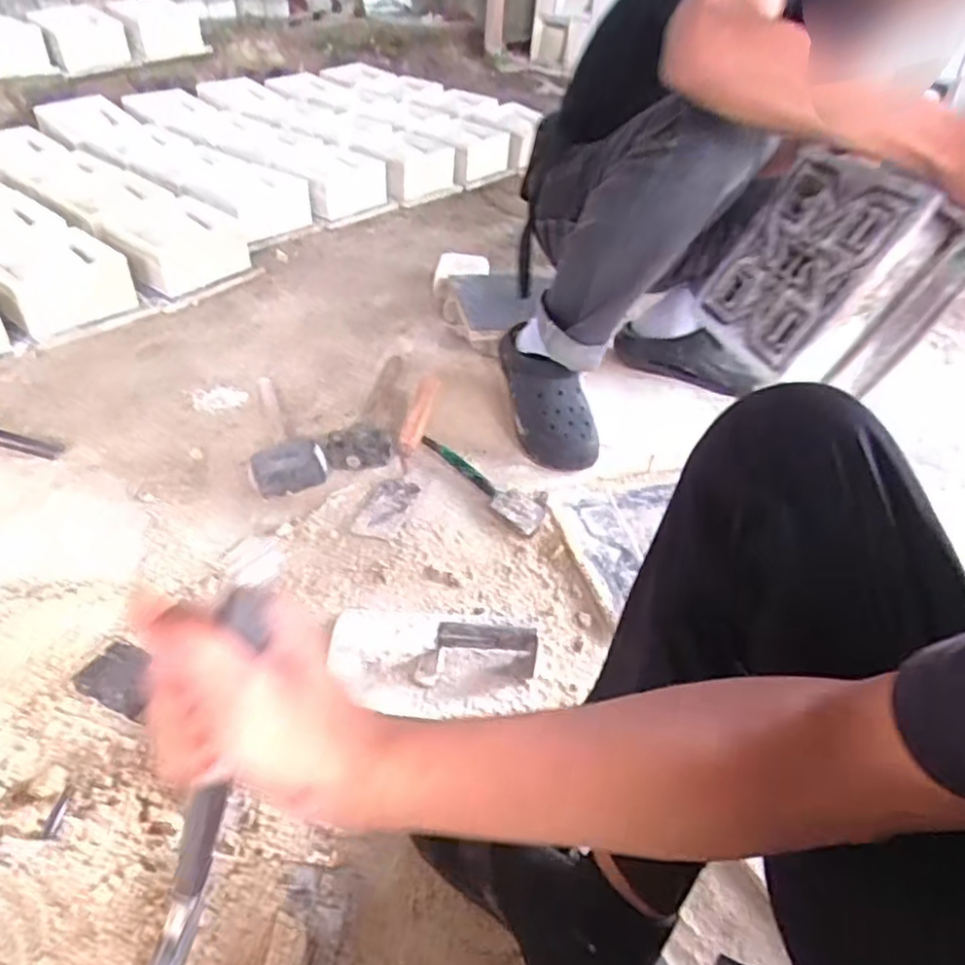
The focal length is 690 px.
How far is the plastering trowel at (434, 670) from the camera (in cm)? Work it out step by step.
Edges: (328, 657), (535, 669)
Actual size across the line of sight ≈ 22.6 cm
Size in the image = √((535 − 328)² + (669 − 657)²) = 207 px
Depth = focal length × actual size / size in the image = 690 × 22.6 / 207 = 75.3 cm
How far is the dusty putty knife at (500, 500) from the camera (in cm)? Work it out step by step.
Edges: (421, 443), (546, 507)
Actual size across the line of sight ≈ 20.3 cm
Size in the image = √((546 − 421)² + (507 − 443)²) = 140 px
Depth = focal length × actual size / size in the image = 690 × 20.3 / 140 = 100.0 cm
